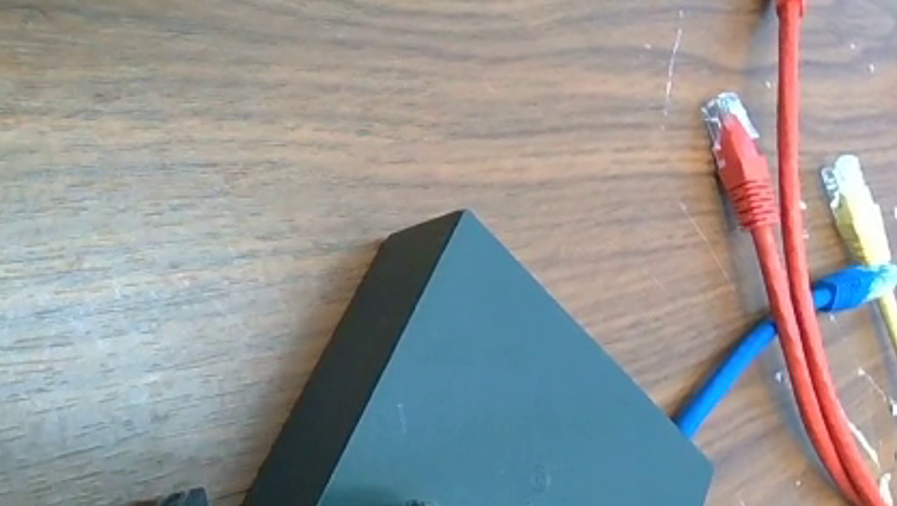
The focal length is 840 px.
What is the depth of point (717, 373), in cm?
25.2
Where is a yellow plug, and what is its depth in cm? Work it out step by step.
Pixel: (857, 212)
Opposite edges: (838, 157), (874, 265)
Size in the image = √((874 - 838)² + (265 - 157)²) = 114 px
Actual size ≈ 4.3 cm
Distance = focal length · actual size / size in the image = 840 · 4.3 / 114 = 31.7 cm
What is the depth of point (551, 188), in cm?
22.1
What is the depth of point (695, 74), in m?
0.266
